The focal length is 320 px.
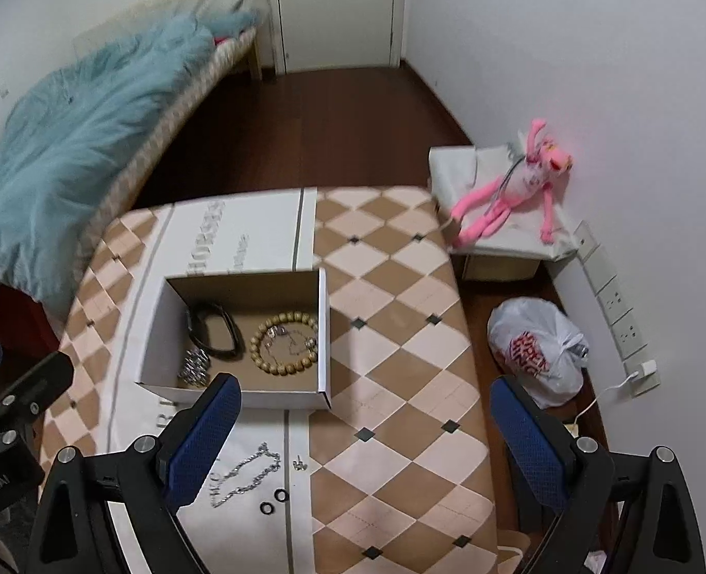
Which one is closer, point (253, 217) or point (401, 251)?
point (401, 251)

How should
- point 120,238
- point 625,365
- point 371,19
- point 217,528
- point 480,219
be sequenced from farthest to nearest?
point 371,19 > point 480,219 > point 625,365 > point 120,238 > point 217,528

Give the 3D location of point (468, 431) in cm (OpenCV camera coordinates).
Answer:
(11.3, 14.3, 27.7)

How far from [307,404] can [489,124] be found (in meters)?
1.20

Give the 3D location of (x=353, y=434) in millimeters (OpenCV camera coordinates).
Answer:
(0, 141, 281)

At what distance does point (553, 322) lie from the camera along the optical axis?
650 millimetres

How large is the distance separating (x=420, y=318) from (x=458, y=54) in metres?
1.41

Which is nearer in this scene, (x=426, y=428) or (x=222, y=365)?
(x=426, y=428)

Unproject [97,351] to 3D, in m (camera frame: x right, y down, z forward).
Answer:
(-0.349, 0.087, 0.321)

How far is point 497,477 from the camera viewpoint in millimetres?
601

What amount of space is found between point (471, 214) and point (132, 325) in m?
0.79

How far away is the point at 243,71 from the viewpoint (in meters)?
1.89

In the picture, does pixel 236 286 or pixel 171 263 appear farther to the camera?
pixel 171 263

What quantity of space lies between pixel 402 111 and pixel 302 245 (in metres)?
1.49

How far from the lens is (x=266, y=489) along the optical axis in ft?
0.82

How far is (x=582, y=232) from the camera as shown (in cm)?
64.5

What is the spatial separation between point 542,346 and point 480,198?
0.44 m

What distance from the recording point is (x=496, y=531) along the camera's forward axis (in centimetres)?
21.8

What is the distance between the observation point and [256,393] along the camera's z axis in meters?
0.24

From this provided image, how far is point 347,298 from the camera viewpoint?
1.200 ft

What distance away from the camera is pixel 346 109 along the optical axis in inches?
61.24

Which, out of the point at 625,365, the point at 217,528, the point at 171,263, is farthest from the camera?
the point at 625,365

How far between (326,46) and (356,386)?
2.42 metres
